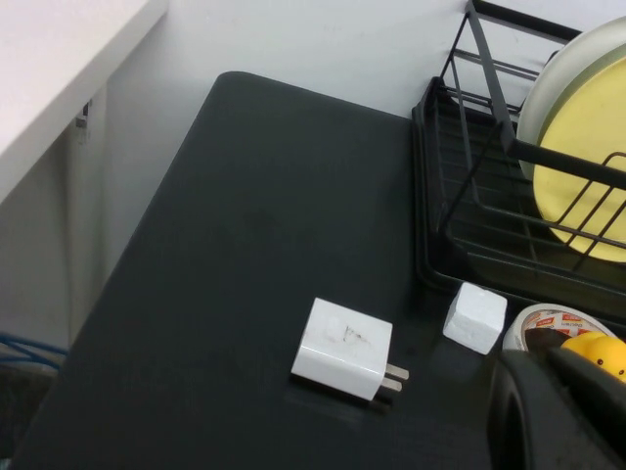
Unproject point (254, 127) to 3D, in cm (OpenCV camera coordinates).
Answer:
(-5.4, -11.4, 58.2)

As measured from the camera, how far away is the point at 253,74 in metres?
0.666

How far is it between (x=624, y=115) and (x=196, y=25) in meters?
0.461

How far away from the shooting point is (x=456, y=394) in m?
0.382

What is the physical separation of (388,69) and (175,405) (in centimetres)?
48.8

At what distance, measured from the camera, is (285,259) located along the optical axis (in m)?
0.443

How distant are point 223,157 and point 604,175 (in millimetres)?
306

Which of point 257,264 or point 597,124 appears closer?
point 257,264

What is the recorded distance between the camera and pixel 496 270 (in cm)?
45.7

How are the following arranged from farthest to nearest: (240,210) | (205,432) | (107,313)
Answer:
(240,210), (107,313), (205,432)

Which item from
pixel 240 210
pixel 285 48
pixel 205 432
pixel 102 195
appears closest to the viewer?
pixel 205 432

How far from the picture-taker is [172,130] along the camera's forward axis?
0.775 meters

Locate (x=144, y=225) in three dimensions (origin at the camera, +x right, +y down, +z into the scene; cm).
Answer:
(-12.3, -1.3, 43.8)

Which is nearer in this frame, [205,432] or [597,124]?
[205,432]

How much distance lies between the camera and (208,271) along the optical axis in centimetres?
41.4

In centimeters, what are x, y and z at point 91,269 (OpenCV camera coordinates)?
(-32.8, 4.0, 89.2)

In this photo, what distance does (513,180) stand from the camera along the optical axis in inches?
22.58

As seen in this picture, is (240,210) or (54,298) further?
(54,298)

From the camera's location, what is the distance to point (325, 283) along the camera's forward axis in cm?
43.3

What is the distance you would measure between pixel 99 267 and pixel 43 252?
0.092m

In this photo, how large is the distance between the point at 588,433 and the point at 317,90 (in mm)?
665

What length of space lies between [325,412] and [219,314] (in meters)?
0.094

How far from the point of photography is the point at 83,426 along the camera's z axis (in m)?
0.305
